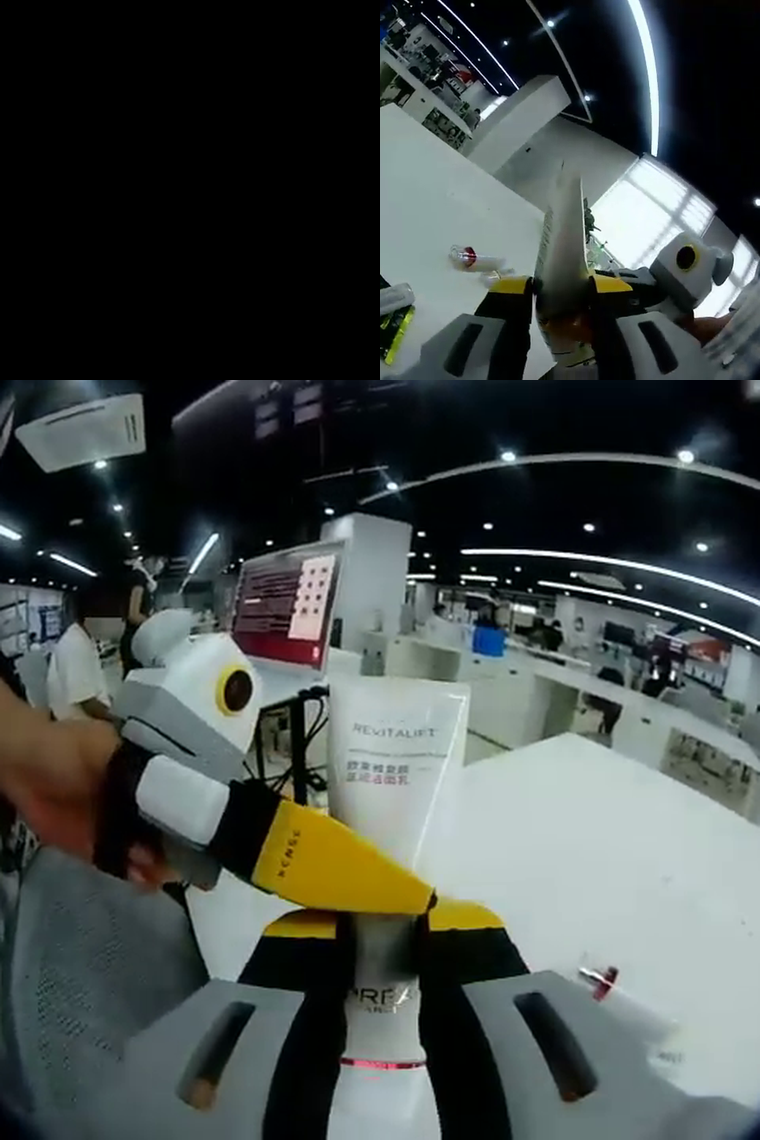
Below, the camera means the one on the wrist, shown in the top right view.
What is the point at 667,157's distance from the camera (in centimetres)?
268.2

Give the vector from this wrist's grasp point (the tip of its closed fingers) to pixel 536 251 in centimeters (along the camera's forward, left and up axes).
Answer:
(60.0, 14.2, -22.2)

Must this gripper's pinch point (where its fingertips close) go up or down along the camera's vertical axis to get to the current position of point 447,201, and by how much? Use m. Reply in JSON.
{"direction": "up", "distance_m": 0.028}

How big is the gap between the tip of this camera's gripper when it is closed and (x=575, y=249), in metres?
0.04

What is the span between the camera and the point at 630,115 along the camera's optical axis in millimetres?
2617

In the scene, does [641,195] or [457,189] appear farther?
[641,195]

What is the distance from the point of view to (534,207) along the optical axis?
1612 millimetres

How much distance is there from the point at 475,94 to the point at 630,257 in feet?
21.04

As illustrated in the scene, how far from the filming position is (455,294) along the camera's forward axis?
8.02 inches

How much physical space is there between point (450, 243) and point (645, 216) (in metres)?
2.73

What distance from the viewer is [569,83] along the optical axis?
8.982ft

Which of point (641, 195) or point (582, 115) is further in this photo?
point (582, 115)

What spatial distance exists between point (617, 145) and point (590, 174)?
854mm

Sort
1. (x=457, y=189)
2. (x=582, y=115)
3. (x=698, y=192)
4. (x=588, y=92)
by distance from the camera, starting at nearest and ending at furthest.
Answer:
(x=457, y=189)
(x=698, y=192)
(x=588, y=92)
(x=582, y=115)

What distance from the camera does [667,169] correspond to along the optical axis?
2729 millimetres

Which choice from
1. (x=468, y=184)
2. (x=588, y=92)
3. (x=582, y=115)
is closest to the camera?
(x=468, y=184)

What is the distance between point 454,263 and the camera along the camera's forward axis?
266mm

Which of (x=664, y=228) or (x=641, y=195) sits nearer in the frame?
(x=664, y=228)

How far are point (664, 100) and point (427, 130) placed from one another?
102.31 inches

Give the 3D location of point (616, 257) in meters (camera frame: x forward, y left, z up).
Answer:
(2.413, -0.740, -1.035)

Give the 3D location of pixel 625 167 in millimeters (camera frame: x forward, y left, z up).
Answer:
(2980, -1037, 424)

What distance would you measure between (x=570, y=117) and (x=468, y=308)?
4136 mm

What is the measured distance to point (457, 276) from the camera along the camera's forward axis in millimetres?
242

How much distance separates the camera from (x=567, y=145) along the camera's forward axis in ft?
11.51

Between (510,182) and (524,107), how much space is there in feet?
5.40

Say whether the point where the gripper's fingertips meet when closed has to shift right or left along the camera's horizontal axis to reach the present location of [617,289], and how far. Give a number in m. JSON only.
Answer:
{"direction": "right", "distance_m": 0.039}

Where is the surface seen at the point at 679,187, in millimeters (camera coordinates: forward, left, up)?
(2543, -1950, 79)
